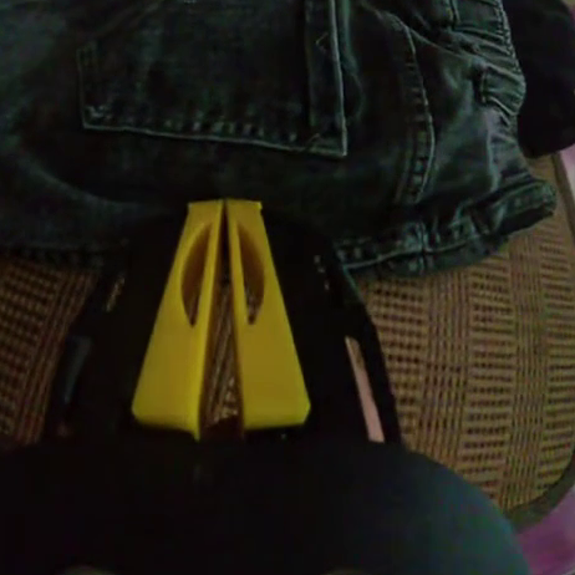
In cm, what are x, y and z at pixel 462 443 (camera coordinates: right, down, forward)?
(11.4, 10.5, 21.0)

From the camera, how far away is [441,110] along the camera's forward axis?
0.20 meters

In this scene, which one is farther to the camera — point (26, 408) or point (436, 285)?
point (436, 285)

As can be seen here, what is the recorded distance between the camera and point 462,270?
0.788ft

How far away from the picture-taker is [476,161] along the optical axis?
21.1 cm

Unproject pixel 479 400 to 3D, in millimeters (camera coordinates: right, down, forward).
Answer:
(129, 79, 219)

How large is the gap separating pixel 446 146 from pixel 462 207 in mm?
44

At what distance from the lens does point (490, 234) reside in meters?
0.23

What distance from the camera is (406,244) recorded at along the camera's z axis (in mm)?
214

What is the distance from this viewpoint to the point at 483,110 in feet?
0.68

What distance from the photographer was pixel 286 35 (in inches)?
7.94

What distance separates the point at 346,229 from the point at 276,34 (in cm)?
14.4

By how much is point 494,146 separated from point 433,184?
6.6 centimetres

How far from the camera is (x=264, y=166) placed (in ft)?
0.66

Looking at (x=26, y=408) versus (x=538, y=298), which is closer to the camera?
(x=26, y=408)

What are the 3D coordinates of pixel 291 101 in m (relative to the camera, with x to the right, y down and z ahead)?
(0.006, -0.115, 0.200)

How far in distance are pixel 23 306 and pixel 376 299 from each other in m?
0.22

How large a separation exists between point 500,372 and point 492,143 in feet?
0.52

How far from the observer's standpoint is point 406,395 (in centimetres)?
21.1

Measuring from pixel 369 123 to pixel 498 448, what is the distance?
0.23m
